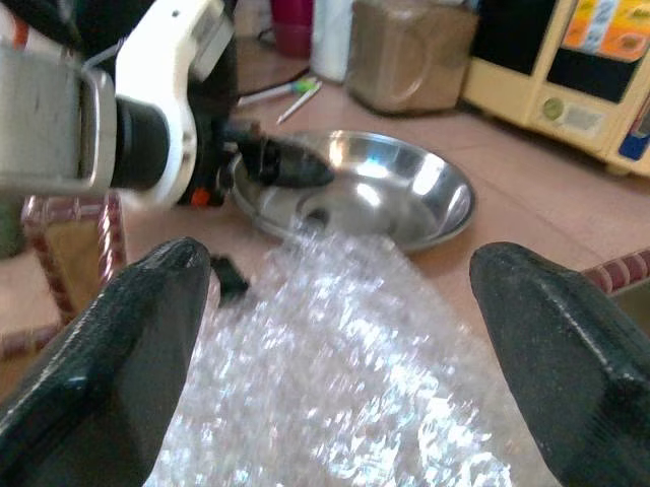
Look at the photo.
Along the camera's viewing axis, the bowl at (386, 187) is 32 cm out.
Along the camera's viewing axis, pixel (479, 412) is 13 cm out.
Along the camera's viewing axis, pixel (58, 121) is 17 cm out.
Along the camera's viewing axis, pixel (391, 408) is 13 cm out.
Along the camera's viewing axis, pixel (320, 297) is 17 cm out.
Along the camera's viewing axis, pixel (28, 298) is 35 cm out.
